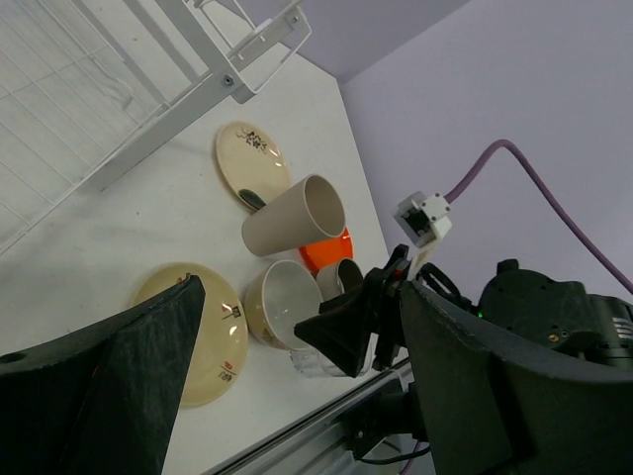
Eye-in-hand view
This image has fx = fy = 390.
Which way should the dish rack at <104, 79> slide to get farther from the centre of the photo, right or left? left
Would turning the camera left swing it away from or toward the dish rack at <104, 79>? toward
